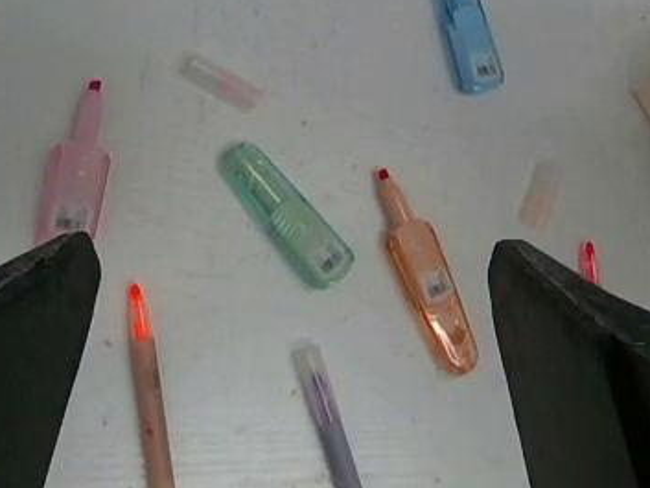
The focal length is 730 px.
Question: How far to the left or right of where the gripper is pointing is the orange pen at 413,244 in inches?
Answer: 2.2 in right

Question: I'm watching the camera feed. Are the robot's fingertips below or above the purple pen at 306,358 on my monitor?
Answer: above

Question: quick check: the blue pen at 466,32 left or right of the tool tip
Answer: right

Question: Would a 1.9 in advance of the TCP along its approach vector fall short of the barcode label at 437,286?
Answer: yes

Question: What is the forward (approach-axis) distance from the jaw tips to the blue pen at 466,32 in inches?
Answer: 9.3 in

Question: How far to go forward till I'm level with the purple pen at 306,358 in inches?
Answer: 3.0 in

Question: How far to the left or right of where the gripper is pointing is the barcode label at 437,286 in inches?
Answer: 2.7 in right

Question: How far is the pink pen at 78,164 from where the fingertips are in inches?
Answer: 8.3 in

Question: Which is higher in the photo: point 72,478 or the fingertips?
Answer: the fingertips

